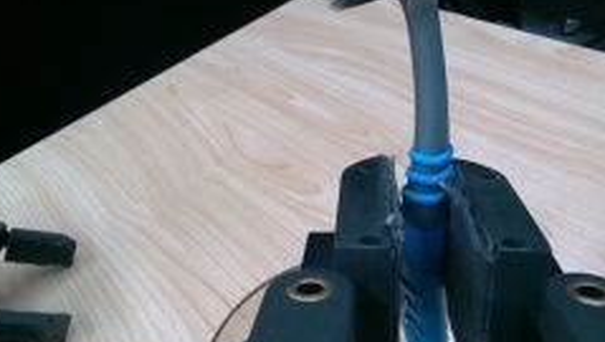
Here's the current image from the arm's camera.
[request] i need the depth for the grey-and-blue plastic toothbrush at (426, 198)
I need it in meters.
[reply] I'd estimate 0.092 meters.
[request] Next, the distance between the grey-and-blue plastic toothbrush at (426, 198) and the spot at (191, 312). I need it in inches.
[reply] Looks like 10.5 inches.
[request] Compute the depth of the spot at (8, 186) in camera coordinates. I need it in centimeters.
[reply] Roughly 50.6 centimeters.
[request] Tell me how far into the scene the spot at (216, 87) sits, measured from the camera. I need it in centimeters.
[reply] Its depth is about 53.7 centimeters.
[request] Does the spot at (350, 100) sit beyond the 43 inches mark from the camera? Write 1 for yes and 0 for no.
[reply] 0
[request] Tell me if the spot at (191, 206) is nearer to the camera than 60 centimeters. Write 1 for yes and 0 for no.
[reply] 1
